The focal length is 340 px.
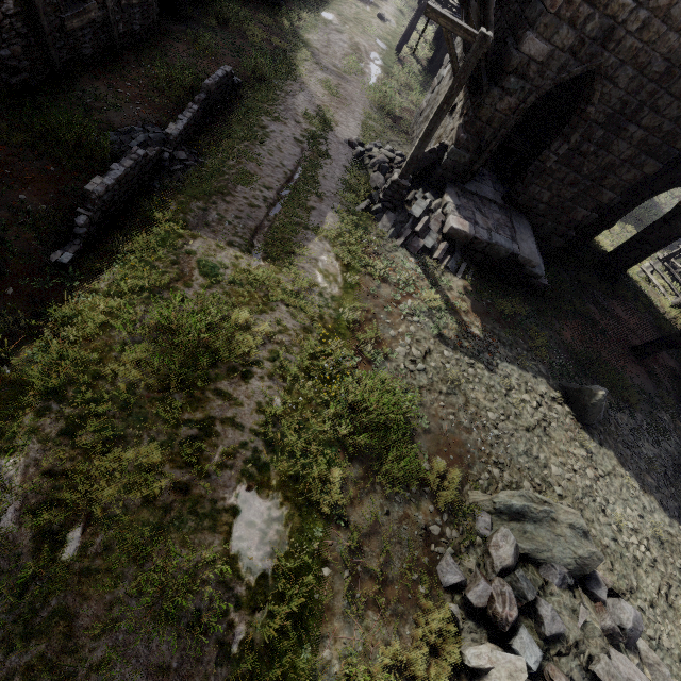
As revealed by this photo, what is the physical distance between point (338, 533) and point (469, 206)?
34.1 ft

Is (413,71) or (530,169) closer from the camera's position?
(530,169)

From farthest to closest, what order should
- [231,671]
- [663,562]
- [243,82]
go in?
[243,82], [663,562], [231,671]

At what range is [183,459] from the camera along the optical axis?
193 inches

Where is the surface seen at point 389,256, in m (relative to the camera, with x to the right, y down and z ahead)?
(1.42, -2.41, 9.80)

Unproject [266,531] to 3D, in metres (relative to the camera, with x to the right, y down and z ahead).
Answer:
(-1.04, 2.68, 4.78)

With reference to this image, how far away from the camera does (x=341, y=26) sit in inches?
751

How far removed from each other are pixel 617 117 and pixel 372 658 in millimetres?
13653

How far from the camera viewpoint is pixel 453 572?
5.39m

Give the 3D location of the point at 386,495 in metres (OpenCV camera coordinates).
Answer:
(0.80, 2.67, 5.86)

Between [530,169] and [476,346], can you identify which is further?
[530,169]

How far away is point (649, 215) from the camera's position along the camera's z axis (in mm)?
22781

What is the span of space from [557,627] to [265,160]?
11930 millimetres

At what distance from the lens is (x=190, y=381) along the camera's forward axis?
557 cm

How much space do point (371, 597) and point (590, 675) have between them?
11.1ft

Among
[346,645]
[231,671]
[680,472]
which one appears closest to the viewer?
[231,671]

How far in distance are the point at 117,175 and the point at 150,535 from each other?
630 centimetres

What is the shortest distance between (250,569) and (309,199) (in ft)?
28.6

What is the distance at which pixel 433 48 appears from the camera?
2358 cm

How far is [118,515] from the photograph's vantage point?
4.21 metres

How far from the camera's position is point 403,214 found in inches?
423

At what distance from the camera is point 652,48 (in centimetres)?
820

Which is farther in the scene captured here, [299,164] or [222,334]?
[299,164]
